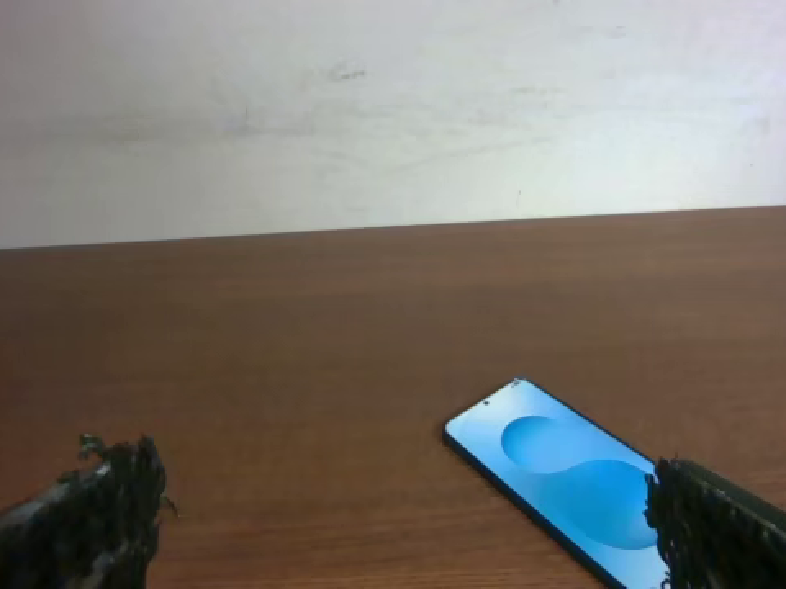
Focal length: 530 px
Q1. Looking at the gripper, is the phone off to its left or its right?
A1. right

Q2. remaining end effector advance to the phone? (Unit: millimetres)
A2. 161 mm

